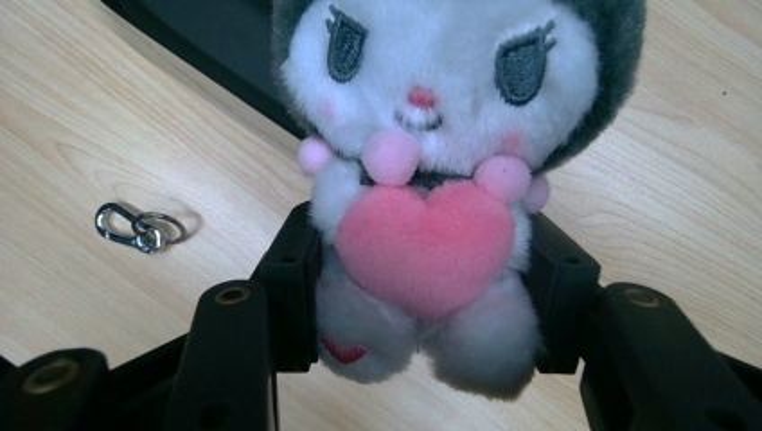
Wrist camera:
Which side of the pink heart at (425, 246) would I tap, left or right as seen in the image, to move it farther from the silver carabiner?
A) left
B) right
A)
If this photo were flipped vertically, which side would the silver carabiner be on, left or right?
A) left
B) right
A)
